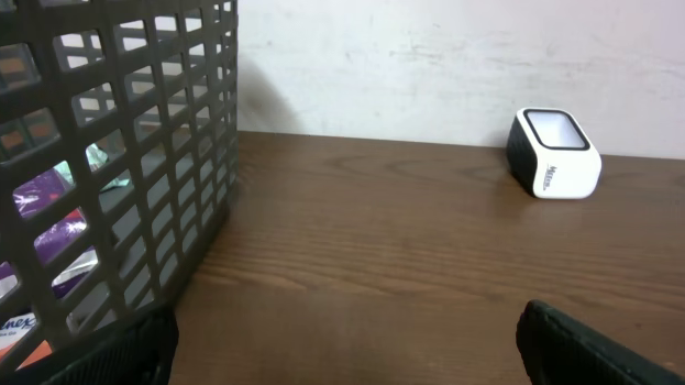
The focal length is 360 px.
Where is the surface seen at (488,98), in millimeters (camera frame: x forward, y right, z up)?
(567, 234, 150)

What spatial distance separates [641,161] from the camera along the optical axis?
0.587 metres

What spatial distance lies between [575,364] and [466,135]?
0.568 m

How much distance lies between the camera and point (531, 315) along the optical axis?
90 millimetres

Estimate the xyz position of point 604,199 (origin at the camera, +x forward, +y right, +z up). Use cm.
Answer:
(47.2, 35.2, -1.0)

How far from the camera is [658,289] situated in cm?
33.4

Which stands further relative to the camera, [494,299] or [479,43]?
[479,43]

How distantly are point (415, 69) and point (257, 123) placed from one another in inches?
10.71

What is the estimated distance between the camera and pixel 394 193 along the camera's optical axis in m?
0.461

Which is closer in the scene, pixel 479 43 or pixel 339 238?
pixel 339 238

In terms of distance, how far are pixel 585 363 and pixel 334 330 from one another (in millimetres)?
232

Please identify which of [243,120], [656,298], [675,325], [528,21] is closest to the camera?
[675,325]

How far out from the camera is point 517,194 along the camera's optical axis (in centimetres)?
47.5

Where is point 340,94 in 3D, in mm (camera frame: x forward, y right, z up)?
(575, -3, 158)

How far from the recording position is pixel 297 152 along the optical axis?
551 millimetres

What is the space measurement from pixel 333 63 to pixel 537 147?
0.315 metres

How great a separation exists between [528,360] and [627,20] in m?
0.616

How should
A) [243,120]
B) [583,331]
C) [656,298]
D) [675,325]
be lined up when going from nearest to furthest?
[583,331] → [675,325] → [656,298] → [243,120]

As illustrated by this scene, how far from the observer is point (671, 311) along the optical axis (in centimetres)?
31.1

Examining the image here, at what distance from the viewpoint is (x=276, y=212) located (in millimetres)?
415

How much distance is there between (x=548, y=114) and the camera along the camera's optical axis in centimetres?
49.6

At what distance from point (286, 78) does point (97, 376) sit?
0.546m

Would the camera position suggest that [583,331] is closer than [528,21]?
Yes
